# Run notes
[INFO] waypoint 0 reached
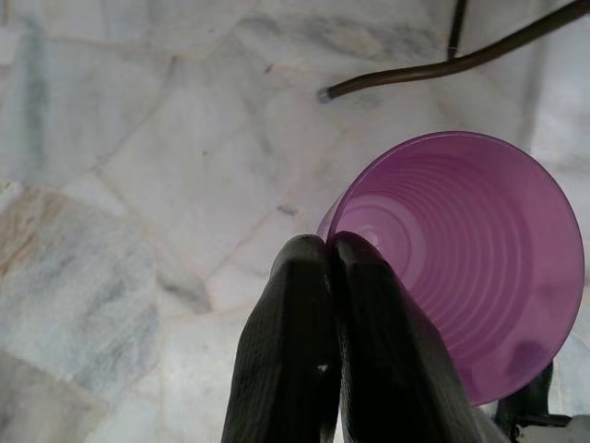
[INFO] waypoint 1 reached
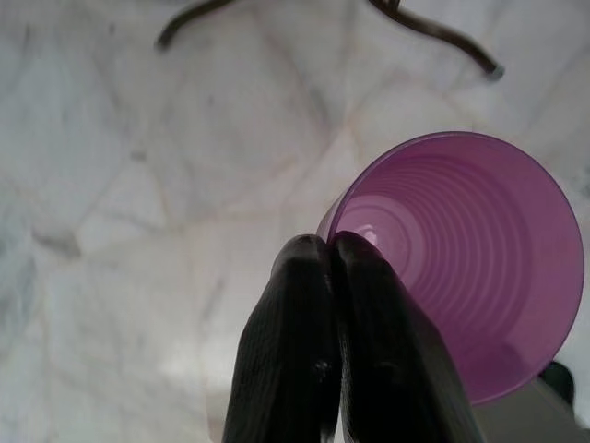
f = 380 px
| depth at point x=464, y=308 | 13.9 cm. |
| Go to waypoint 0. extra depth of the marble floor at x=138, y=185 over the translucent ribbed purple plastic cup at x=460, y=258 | 59.1 cm. |
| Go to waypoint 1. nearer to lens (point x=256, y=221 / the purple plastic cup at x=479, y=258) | The purple plastic cup at x=479, y=258. |
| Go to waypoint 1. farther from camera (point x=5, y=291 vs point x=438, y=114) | Point x=5, y=291. |
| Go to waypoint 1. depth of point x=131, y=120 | 79.4 cm. |
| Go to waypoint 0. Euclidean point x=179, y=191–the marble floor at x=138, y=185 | 8.7 cm. |
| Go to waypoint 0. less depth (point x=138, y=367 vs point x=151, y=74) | Point x=138, y=367. |
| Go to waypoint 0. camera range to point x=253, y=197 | 70.7 cm. |
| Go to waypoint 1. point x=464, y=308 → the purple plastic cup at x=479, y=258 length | 1.9 cm. |
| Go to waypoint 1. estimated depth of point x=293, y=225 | 68.6 cm. |
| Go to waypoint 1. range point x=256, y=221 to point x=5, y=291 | 57.1 cm. |
